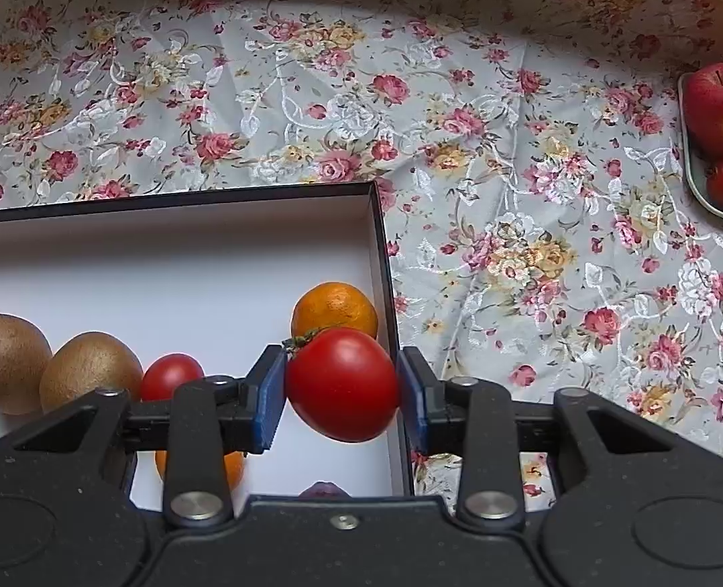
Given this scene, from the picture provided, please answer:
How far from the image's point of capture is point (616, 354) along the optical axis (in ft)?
0.881

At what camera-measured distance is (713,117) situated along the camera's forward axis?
272 mm

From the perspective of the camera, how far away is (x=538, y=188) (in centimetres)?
29.8

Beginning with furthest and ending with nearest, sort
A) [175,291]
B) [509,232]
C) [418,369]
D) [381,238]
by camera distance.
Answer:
[509,232], [175,291], [381,238], [418,369]

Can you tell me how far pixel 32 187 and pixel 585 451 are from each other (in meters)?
0.340

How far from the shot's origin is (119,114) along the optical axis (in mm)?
298

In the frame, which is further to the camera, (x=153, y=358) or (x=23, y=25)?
(x=23, y=25)

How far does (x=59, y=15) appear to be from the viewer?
0.309 m

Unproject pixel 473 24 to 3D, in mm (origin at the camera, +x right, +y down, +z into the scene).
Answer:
(89, -206, 341)

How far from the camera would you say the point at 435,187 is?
0.293 metres

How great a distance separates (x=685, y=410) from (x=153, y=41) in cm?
45.0

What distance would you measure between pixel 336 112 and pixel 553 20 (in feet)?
0.652

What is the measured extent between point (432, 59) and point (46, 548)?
35.1 cm

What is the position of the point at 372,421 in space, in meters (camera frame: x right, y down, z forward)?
(0.003, 0.034, 0.129)

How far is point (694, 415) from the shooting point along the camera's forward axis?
259 millimetres

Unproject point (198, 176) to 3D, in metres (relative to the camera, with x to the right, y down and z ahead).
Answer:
(-0.099, -0.070, 0.287)

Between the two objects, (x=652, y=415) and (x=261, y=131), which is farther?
(x=261, y=131)

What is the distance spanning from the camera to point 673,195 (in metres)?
0.306

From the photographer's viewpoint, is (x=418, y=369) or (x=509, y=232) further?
(x=509, y=232)

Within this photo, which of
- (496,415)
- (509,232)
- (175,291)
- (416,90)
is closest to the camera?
(496,415)

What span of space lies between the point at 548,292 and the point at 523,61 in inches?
6.99

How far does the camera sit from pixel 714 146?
286 mm

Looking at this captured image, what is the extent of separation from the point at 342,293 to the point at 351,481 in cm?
9.6
